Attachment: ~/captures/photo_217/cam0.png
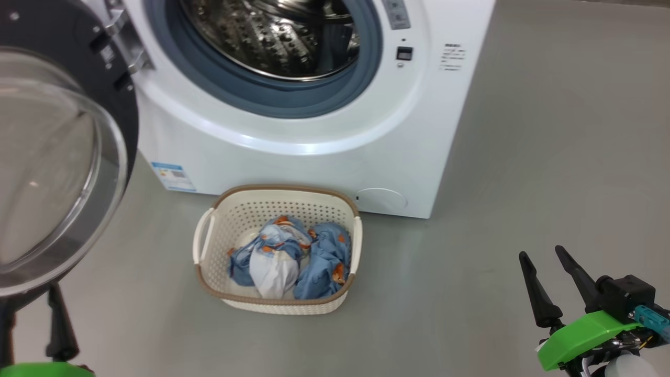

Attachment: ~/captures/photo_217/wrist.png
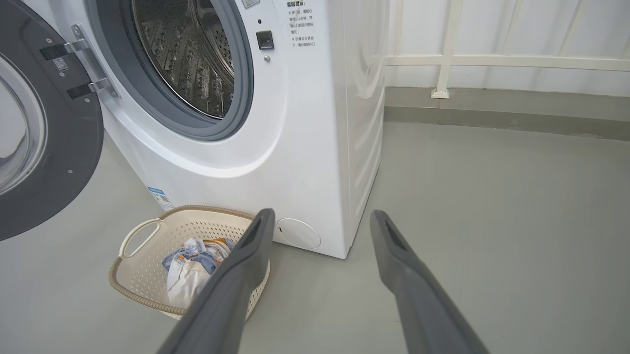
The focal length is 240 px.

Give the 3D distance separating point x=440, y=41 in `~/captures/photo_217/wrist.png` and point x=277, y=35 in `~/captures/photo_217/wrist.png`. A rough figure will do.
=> approx. 91 cm
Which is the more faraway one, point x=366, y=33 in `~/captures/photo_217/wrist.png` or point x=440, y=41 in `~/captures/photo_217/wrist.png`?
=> point x=440, y=41 in `~/captures/photo_217/wrist.png`
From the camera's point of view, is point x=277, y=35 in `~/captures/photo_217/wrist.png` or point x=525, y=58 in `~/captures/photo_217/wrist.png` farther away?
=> point x=525, y=58 in `~/captures/photo_217/wrist.png`
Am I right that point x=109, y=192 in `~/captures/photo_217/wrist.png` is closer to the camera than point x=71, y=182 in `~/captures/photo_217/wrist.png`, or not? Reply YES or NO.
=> NO
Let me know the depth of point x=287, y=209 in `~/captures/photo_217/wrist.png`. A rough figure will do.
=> approx. 50 cm
